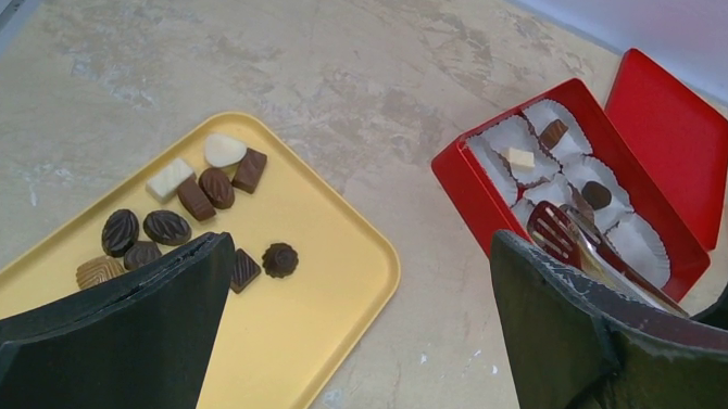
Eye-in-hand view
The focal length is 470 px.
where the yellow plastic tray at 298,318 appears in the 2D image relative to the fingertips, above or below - Below.
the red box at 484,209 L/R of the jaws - Right.
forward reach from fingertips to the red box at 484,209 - 18.2 cm.
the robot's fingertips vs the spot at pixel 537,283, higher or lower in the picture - Higher.
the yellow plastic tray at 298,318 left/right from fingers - Left: 6.1 cm.
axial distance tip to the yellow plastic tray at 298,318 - 7.9 cm.
